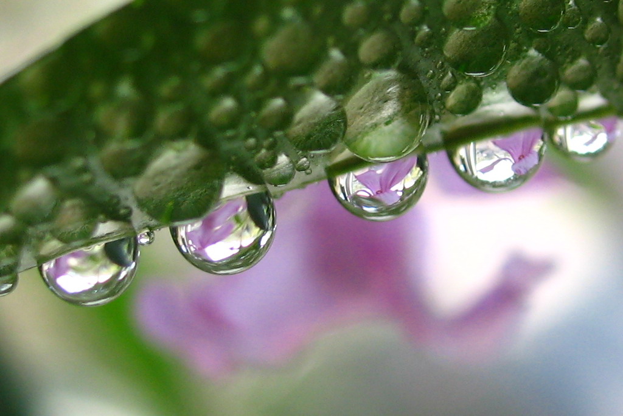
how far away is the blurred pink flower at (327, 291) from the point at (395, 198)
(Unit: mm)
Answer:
Roughly 23mm.
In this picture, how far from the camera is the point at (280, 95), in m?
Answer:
Roughly 0.032m.
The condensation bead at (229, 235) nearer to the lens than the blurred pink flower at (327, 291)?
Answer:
Yes.
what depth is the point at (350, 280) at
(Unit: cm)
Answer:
Roughly 6.2cm.
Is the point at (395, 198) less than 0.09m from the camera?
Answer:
Yes.
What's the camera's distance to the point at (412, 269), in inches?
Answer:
Roughly 2.5in.
